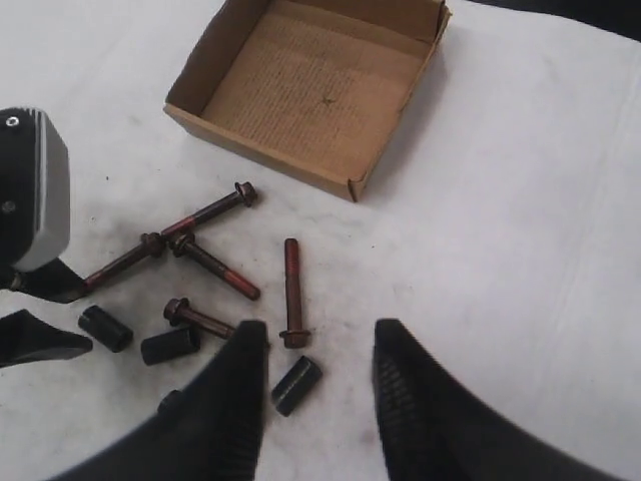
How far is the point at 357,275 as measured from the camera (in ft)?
1.096

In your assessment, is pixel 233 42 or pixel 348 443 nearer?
pixel 348 443

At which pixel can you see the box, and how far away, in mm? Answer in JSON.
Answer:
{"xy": [261, 150], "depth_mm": 333}

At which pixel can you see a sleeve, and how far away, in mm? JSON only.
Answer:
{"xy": [295, 386], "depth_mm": 305}

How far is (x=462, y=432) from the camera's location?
0.071 metres

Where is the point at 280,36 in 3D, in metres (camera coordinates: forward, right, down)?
(0.403, -0.033, -0.148)

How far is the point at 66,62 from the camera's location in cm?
43.2

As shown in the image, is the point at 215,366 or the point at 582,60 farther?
the point at 582,60

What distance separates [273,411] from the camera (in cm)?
31.4

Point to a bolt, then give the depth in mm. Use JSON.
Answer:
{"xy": [291, 292], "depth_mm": 328}

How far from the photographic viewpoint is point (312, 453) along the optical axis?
0.304 m

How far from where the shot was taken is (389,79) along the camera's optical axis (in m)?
0.376

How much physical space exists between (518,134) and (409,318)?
15.1 centimetres

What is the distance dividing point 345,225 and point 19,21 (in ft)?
1.209

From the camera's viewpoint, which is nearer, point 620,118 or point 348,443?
point 348,443

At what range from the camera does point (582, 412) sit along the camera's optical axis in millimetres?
288

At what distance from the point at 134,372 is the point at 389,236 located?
7.75 inches

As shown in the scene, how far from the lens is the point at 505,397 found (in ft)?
0.974

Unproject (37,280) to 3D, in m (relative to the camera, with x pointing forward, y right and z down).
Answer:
(0.289, -0.166, 0.037)

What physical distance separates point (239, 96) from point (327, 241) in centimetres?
14.0
